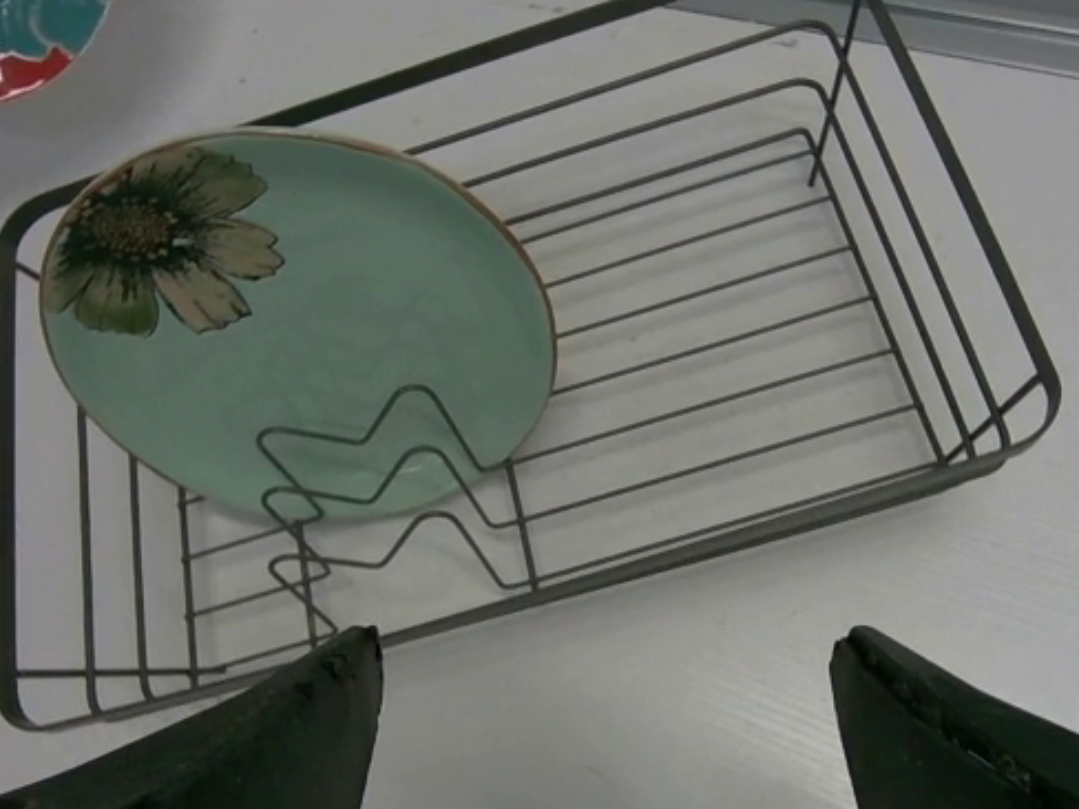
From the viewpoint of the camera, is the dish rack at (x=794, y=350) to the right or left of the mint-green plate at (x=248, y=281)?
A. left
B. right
B. right
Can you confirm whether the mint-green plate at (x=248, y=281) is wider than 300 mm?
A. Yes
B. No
B. No
